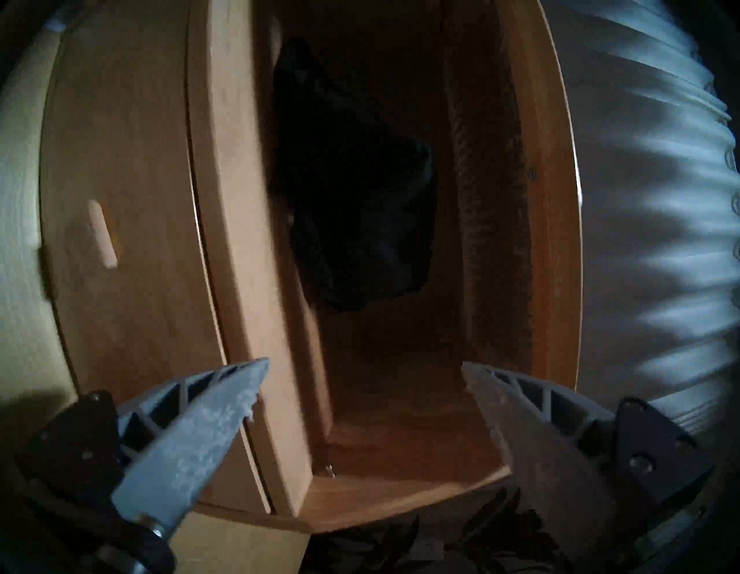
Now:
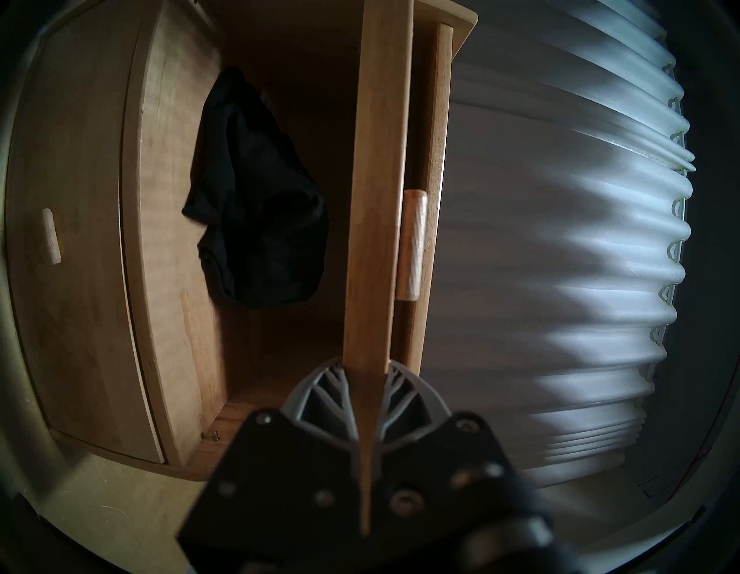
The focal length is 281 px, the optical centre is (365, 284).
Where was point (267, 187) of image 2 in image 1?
[363, 149]
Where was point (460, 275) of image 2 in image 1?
hidden
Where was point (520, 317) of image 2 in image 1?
[610, 299]
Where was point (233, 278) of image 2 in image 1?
[331, 272]
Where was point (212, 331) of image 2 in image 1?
[311, 340]
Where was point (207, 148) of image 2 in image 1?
[286, 115]
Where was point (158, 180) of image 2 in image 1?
[237, 143]
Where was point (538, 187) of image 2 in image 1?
[604, 154]
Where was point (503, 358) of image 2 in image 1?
[598, 349]
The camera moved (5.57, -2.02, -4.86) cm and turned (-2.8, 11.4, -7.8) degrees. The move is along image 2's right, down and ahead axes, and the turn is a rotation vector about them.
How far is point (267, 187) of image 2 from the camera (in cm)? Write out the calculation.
Match in image 1: (363, 149)
Lens distortion: small
With the camera's turn undone = (363, 149) rotated by (2.8, -11.4, 7.8) degrees = (326, 127)
Shift in y = 127 - 187 = -60 px
Pixels from centre = 127 - 284 = -157 px
Depth = (focal length * move down - pixels from centre * move ahead) / shift = (281 * (-2.02) - (-157) * (-4.86)) / (-60) = (-567.62 - 763.02) / (-60) = -1330.64 / (-60) = 22.2 cm
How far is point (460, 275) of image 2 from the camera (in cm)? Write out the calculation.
Match in image 1: hidden, so can't triangulate
Depth by eye: about 115.4 cm
